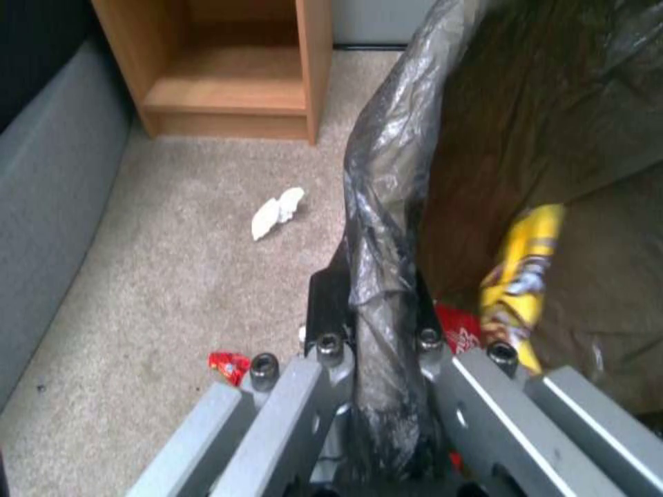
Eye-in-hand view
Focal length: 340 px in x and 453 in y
**I want to know how far pixel (315, 205) is from the camera. Use a full sentence.**
The depth at pixel (315, 205) is 687 mm.

**Which sits in front relative to the camera, pixel (255, 261) or the red wrapper at (231, 365)? Use a full sentence.**
Of the red wrapper at (231, 365) and pixel (255, 261), the one nearer the lens is the red wrapper at (231, 365).

**depth from camera for pixel (152, 303)
Use a full sentence.**
Pixel (152, 303) is at a depth of 593 mm.

**I want to know how far pixel (99, 429) is from the camera. Use a full sentence.**
The camera is separated from pixel (99, 429) by 482 mm.

**Which is the closer of the two, pixel (257, 206) or pixel (228, 295)? Use a full sentence.**
From the camera's viewpoint, the closer of pixel (257, 206) and pixel (228, 295) is pixel (228, 295).

**What depth would a depth sensor at the camera report for the white scrap at (275, 212)? Use a full sentence.**
In camera coordinates, the white scrap at (275, 212) has a depth of 653 mm.

